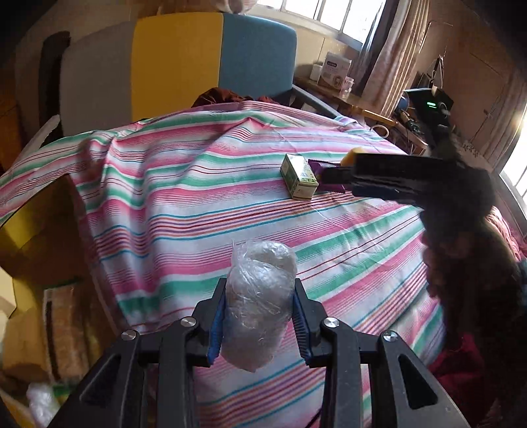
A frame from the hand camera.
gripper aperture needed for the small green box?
about 0.046 m
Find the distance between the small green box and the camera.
about 0.278 m
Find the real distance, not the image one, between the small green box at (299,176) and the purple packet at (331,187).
about 0.068 m
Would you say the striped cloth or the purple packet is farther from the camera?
the purple packet
